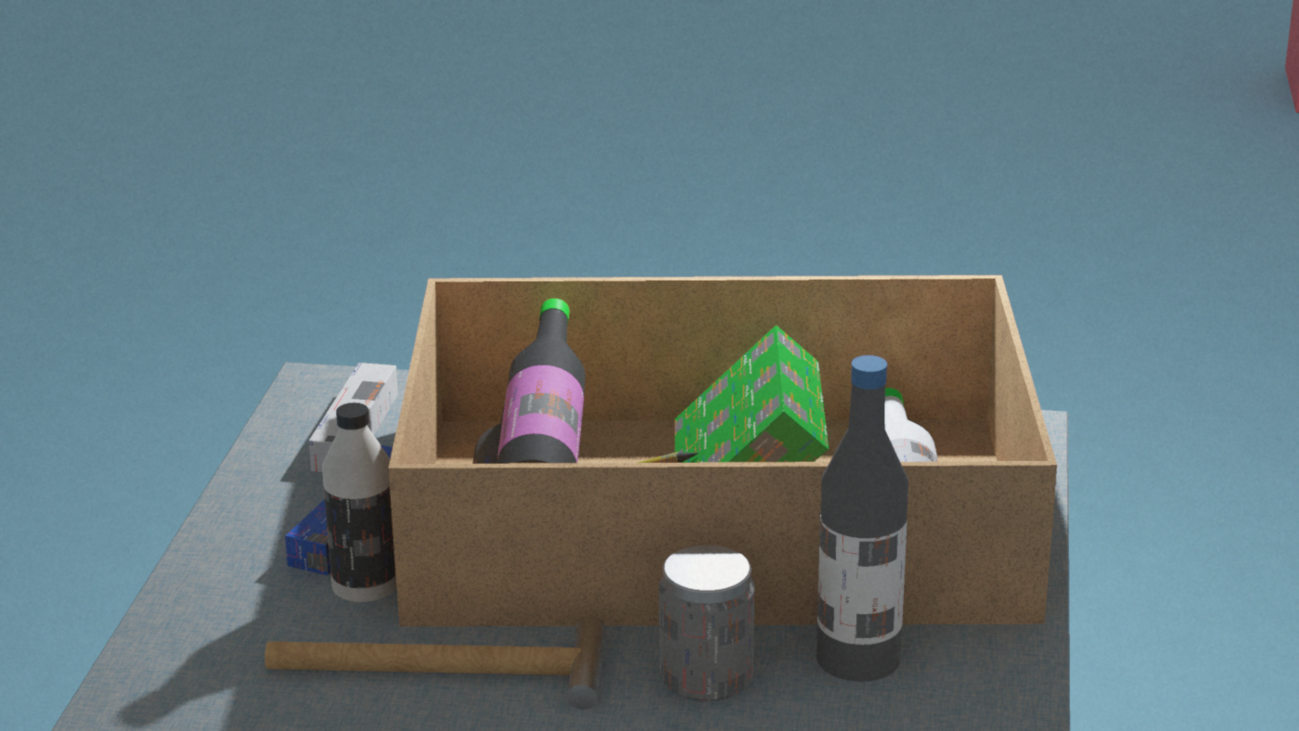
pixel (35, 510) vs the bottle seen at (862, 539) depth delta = 1.66 m
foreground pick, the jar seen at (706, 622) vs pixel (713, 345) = The jar seen at (706, 622)
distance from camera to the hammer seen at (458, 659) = 2.12 m
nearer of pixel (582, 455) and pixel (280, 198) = Pixel (582, 455)
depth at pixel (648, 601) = 2.19 m
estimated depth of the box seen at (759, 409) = 2.30 m
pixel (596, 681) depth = 2.09 m
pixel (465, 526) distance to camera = 2.15 m
